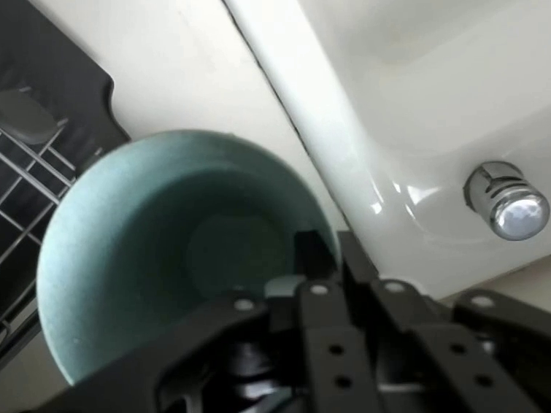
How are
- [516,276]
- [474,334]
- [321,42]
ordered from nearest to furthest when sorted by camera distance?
[474,334], [321,42], [516,276]

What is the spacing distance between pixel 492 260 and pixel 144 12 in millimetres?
345

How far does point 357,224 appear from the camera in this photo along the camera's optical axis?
0.463 m

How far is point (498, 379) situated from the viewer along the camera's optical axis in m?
0.093

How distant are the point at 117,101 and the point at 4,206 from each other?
12.2 cm

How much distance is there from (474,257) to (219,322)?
0.397 meters

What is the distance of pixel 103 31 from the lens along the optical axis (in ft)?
1.292

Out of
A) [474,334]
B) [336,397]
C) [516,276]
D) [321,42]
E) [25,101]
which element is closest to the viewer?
[336,397]

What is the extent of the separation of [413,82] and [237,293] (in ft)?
1.109

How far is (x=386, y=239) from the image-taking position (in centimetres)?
46.5

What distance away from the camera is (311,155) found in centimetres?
44.0

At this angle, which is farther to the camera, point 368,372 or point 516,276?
point 516,276

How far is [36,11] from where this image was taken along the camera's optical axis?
37.0 centimetres

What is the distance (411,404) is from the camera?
0.095 meters

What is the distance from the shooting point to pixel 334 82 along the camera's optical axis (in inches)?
16.02

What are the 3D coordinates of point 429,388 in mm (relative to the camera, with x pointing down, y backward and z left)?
(32, -97, -27)

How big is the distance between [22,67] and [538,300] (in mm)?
434

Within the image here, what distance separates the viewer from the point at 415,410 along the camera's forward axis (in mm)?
93

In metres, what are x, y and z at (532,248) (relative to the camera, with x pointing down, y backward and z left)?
(0.035, -0.460, -0.210)

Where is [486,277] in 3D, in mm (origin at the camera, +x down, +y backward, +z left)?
(61, -472, -178)

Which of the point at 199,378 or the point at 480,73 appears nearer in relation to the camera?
the point at 199,378

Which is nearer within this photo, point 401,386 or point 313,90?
point 401,386

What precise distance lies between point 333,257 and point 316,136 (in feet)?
0.929
